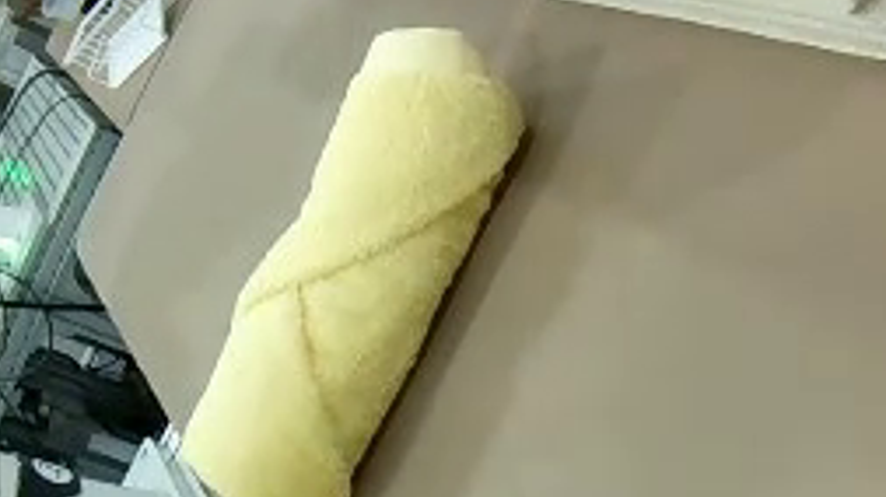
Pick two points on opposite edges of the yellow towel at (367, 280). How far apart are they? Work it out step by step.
True span ≈ 7.5 cm
Endpoints: (279, 238), (434, 313)
Apparent span = √((434 - 279)² + (313 - 238)²) = 172 px
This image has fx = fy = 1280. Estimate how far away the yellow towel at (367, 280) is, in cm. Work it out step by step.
Distance = focal length × true span / apparent span = 1280 × 7.5 / 172 = 55.8 cm
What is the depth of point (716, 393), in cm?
40.8
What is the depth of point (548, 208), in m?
0.521
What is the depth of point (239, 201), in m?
0.816
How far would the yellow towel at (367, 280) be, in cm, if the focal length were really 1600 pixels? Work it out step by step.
Distance = focal length × true span / apparent span = 1600 × 7.5 / 172 = 69.8 cm
